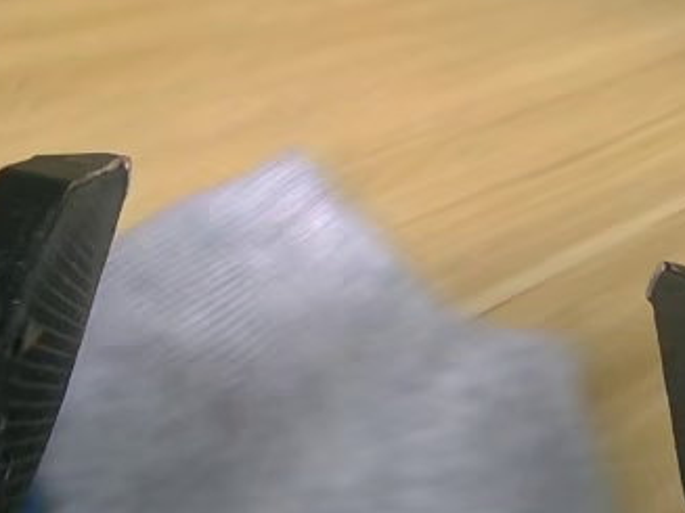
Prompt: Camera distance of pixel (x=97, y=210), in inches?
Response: About 3.6 inches.

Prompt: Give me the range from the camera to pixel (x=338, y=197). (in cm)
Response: Depth: 18.1 centimeters.

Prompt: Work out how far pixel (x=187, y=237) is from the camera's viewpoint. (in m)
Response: 0.170 meters from the camera.

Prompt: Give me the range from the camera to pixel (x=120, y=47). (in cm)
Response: The depth is 19.4 centimeters.

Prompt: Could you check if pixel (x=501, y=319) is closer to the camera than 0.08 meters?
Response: no

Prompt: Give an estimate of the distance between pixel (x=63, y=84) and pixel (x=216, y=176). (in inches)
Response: It's about 1.7 inches.

